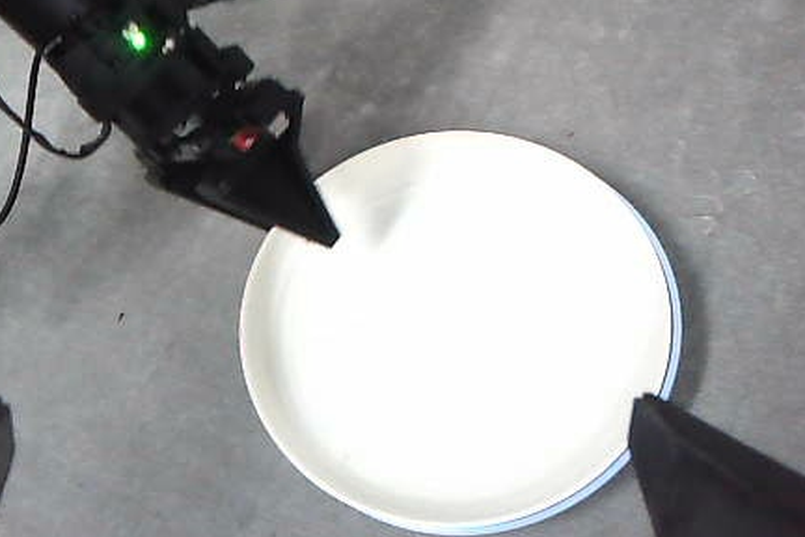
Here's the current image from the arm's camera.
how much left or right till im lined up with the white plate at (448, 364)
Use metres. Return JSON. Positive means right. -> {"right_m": 0.062}
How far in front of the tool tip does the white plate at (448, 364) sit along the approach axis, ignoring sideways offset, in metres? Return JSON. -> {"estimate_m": 0.254}
